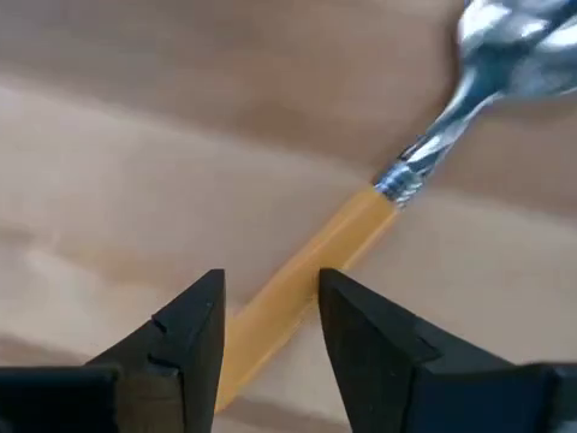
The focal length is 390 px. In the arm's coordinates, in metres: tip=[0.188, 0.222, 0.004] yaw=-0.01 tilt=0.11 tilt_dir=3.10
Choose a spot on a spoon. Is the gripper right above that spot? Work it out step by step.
Spoon: at (534, 48)
Where the gripper would land: (279, 260)
Offset right in the image ~ 0.060 m
Offset up in the image ~ 0.062 m
Image right, in the arm's axes = (cos(yaw), sin(yaw)) = (cos(-0.01), sin(-0.01)) = (1.000, -0.010)
Image up, in the arm's axes = (-sin(yaw), cos(yaw)) = (0.010, 1.000)
Move = offset right * image right + offset up * image up = 0.060 * (1.000, -0.010) + 0.062 * (0.010, 1.000) = (0.061, 0.061) m
New position = tip + move = (0.188, 0.222) + (0.061, 0.061) = (0.249, 0.283) m
Distance to move = sqrt(0.061**2 + 0.061**2) = 0.086 m
Lined up (within 0.02 m)? 0.086 >= 0.02, so no
